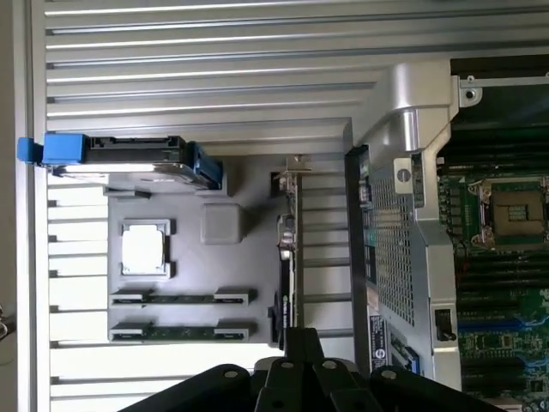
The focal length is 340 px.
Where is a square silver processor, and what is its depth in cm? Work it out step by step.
Position in the image: (146, 245)
Endpoints: (147, 220), (147, 280)
Size in the image = 280 - 220 = 60 px
True size ~ 6.5 cm
Distance from the camera = focal length * true size / size in the image = 340 * 6.5 / 60 = 36.8 cm
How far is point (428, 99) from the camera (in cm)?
21.5
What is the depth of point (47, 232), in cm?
38.4
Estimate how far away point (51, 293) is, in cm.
37.9
